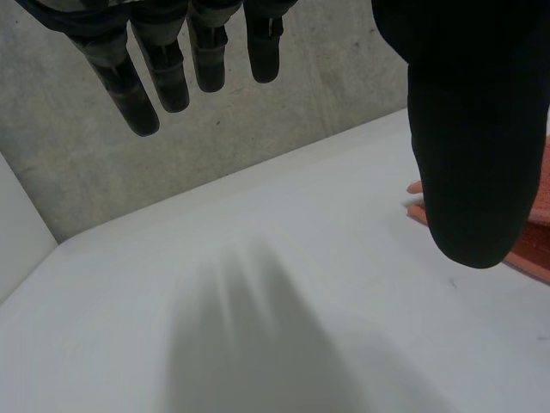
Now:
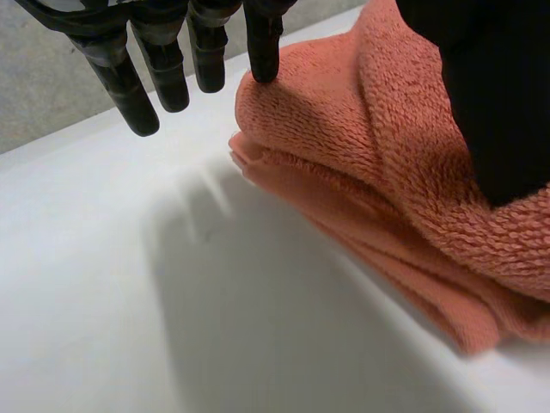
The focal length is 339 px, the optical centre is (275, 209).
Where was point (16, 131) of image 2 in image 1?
[163, 187]
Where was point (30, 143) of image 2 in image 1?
[173, 197]
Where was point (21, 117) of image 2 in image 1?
[169, 175]
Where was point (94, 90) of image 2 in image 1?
[228, 155]
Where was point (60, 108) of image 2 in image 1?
[199, 169]
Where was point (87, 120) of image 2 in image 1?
[220, 179]
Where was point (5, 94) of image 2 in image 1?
[161, 156]
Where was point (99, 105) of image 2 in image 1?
[230, 167]
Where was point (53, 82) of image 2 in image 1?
[198, 147]
